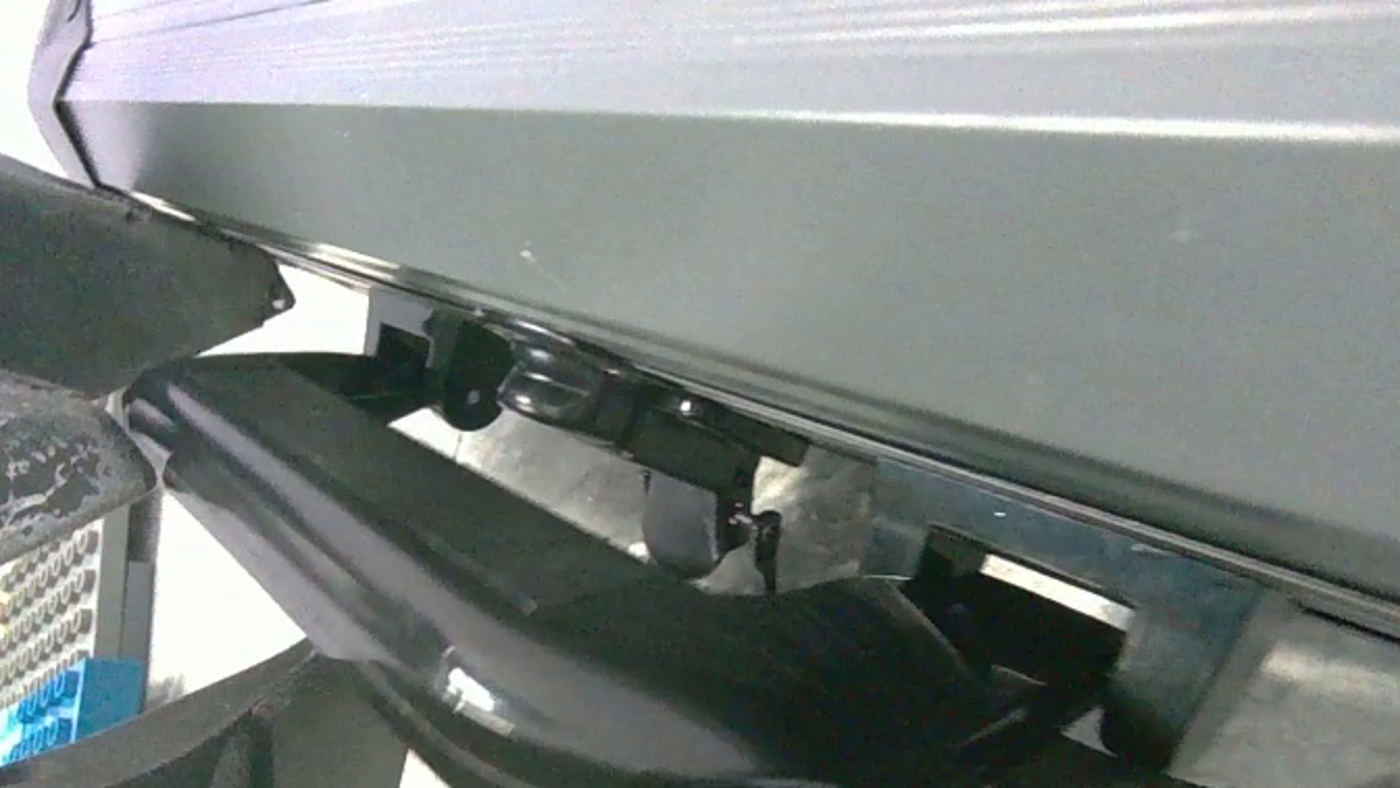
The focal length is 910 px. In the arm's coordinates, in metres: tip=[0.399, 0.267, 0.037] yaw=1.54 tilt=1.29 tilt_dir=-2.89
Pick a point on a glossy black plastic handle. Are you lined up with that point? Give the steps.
Glossy black plastic handle: pixel (690, 728)
Spot straight below the gripper: (608, 609)
Offset right in the image ≈ 0.062 m
Offset up in the image ≈ -0.023 m
Image right, in the arm's axes = (cos(yaw), sin(yaw)) = (cos(1.54), sin(1.54)) = (0.031, 1.000)
Image up, in the arm's axes = (-sin(yaw), cos(yaw)) = (-1.000, 0.031)
Move = offset right × image right + offset up × image up = 0.062 × (0.031, 1.000) + (-0.023) × (-1.000, 0.031) = (0.025, 0.061) m
Goal = tip + move = (0.399, 0.267) + (0.025, 0.061) = (0.424, 0.328) m
Length of the move = √(0.025² + 0.061²) = 0.066 m
Lined up (within 0.02 m)? 0.066 ≥ 0.02, so no
